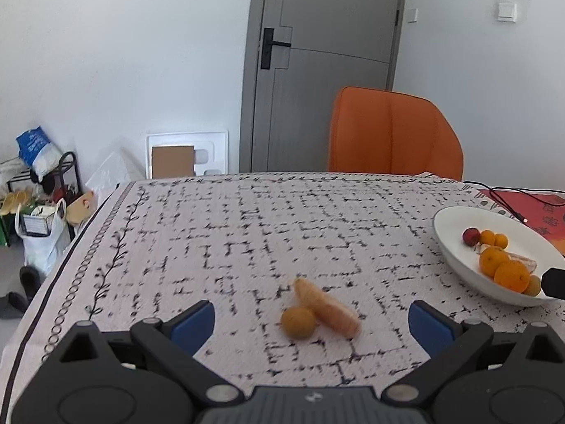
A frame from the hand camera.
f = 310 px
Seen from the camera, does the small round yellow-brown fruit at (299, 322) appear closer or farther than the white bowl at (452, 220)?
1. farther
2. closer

2.

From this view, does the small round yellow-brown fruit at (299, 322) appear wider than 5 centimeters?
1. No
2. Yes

1.

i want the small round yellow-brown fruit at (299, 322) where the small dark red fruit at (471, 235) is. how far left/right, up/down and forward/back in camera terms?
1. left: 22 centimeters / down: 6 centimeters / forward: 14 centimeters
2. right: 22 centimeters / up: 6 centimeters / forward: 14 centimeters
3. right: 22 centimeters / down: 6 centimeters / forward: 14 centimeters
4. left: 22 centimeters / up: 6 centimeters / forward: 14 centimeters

2.

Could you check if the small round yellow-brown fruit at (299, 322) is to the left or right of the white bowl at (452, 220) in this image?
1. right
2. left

2.

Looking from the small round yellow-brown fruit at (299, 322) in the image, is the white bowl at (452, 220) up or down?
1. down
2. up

2.

